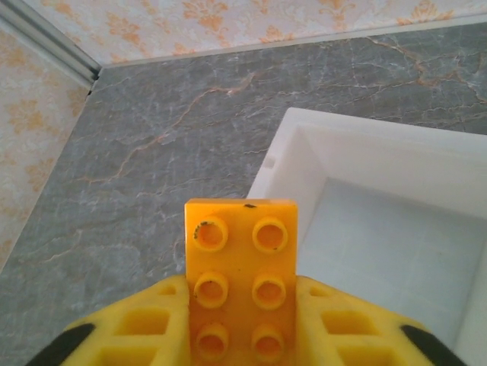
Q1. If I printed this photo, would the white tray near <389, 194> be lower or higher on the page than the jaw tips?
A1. higher

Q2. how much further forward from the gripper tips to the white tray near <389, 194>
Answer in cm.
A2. 10.4 cm

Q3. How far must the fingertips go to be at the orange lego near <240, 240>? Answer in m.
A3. 0.024 m

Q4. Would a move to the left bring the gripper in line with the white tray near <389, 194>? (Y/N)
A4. N

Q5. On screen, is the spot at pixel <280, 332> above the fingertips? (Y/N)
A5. N

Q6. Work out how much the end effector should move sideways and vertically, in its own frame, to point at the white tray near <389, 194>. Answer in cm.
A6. 9.4 cm right / 2.2 cm down

